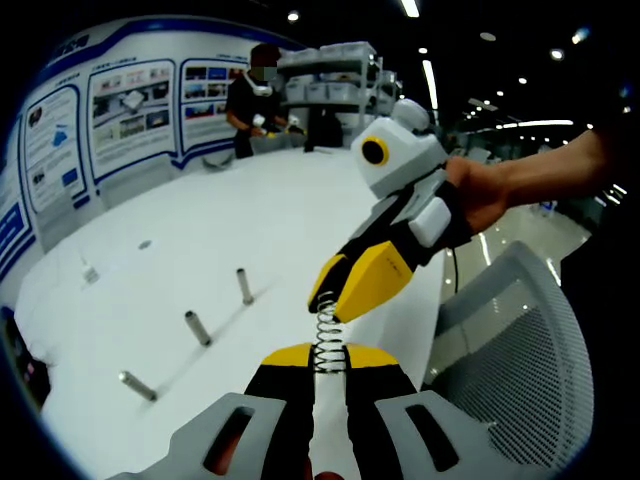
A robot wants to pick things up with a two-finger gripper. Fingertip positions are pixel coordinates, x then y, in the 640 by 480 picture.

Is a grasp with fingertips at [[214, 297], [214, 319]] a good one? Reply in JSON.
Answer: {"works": false, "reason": "misses"}

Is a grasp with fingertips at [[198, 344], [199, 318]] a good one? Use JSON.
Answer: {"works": true}

